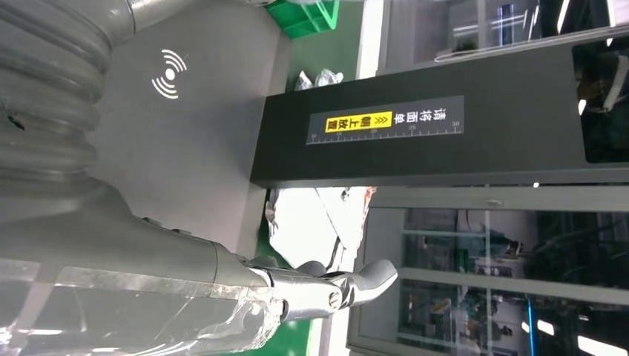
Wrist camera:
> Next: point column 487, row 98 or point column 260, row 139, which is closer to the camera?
Point column 487, row 98 is the nearer one.
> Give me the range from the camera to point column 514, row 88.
Maybe 34.9 cm.
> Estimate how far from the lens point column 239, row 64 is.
Around 47.5 cm.
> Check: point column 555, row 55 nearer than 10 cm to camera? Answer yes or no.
no
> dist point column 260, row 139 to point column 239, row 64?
~11.6 cm
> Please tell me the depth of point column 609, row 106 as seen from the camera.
I'd say 30.4 cm.
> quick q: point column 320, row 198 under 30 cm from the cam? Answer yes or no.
no
